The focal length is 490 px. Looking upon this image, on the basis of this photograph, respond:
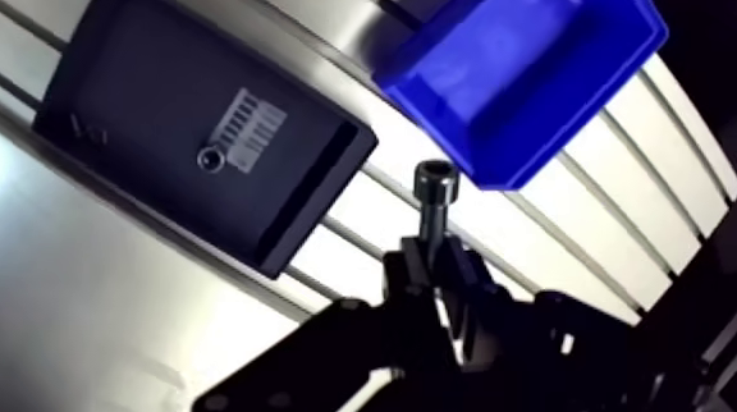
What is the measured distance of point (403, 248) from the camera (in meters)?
0.17

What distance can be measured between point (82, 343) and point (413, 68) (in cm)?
35.2

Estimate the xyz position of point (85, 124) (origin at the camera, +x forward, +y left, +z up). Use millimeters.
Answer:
(302, 200, 58)

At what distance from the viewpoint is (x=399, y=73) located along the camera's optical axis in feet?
0.88

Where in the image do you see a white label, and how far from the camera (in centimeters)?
[247, 122], 32.0 centimeters

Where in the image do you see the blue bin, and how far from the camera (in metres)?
(577, 115), 0.285 metres

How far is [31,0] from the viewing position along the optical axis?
0.27 meters

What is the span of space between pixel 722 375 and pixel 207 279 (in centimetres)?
273.0

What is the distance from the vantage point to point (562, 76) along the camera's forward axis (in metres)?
0.32

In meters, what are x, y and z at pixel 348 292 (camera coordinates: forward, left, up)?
(0.388, 0.016, -0.069)

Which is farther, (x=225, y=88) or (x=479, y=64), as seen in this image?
(x=479, y=64)

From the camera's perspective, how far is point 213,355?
0.38m

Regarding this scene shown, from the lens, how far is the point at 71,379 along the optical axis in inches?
14.85

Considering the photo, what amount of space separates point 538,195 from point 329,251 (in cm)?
17.0

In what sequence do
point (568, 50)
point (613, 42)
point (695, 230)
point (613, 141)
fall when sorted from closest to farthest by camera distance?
point (613, 42) < point (568, 50) < point (613, 141) < point (695, 230)

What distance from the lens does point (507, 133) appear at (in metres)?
0.33

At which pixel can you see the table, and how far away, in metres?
(546, 250), 0.396 metres

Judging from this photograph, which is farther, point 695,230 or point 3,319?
point 695,230

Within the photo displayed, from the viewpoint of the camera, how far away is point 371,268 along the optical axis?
15.11 inches

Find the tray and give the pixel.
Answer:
(134, 85)

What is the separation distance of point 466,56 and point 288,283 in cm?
21.7
